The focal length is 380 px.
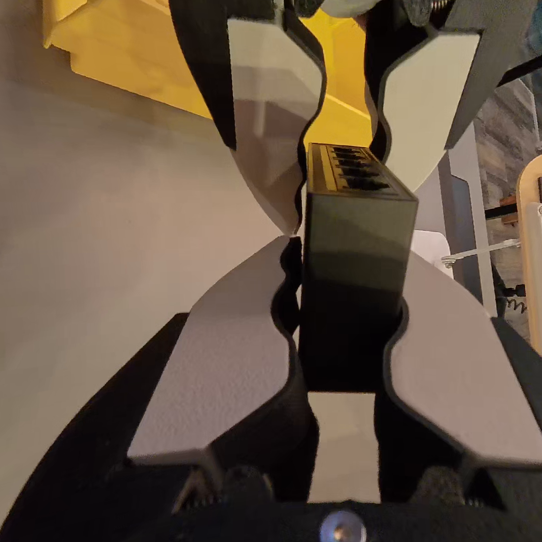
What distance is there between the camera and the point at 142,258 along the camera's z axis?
0.290m

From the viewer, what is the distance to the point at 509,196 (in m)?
2.732

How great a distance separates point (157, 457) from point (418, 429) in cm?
4.4

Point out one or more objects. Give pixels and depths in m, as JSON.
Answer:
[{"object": "yellow box", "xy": [109, 58], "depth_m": 0.255}, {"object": "wooden board", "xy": [532, 237], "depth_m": 0.367}, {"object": "switch", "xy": [353, 263], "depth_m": 0.081}]

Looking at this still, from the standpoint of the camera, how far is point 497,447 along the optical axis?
0.188 feet

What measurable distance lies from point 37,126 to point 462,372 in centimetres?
28.5

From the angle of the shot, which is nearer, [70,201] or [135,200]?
[70,201]

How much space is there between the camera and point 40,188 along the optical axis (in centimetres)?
26.1

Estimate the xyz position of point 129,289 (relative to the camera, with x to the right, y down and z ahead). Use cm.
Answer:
(-9.2, 1.3, 28.3)

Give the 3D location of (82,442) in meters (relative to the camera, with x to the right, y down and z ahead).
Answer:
(-0.030, 0.029, 0.070)

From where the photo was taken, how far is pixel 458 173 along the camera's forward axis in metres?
0.643

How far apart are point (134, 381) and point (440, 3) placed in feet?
0.400

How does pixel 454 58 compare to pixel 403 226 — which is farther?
pixel 454 58

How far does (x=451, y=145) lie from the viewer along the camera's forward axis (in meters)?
0.128

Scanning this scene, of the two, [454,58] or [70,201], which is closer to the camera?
[454,58]

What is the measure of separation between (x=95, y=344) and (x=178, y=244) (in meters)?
0.089

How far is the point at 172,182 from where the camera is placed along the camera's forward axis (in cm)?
31.1

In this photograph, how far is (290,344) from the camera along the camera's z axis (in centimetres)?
8.3
